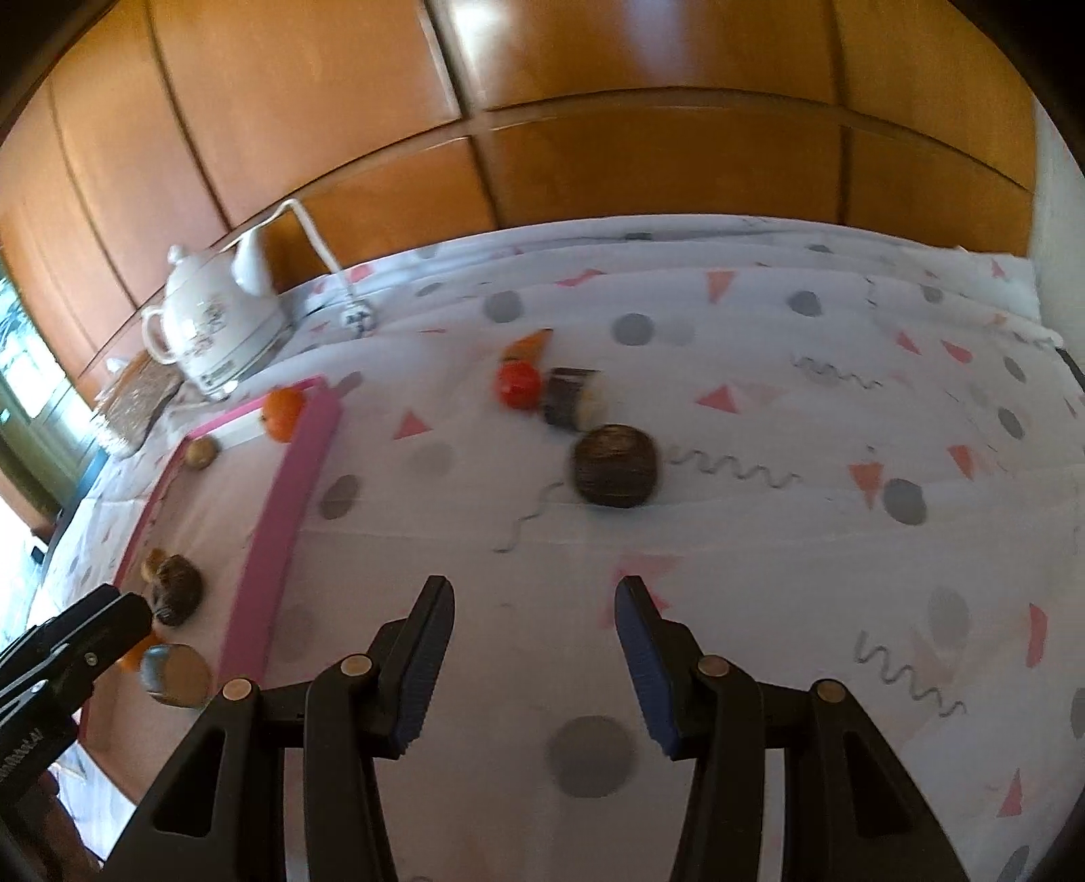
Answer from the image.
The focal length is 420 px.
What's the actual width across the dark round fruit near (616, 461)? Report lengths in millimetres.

Close to 38 millimetres.

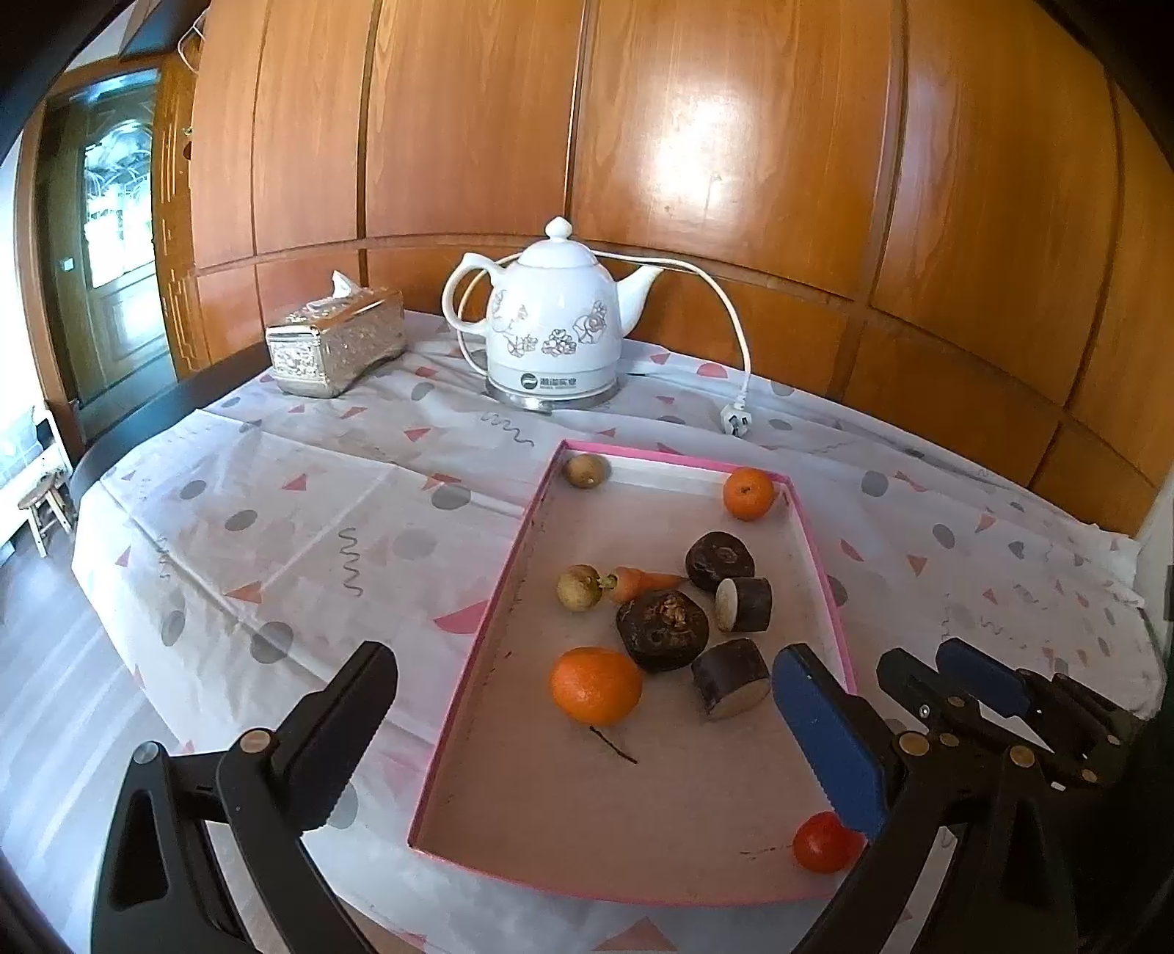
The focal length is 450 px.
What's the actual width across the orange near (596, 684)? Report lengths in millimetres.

Close to 40 millimetres.

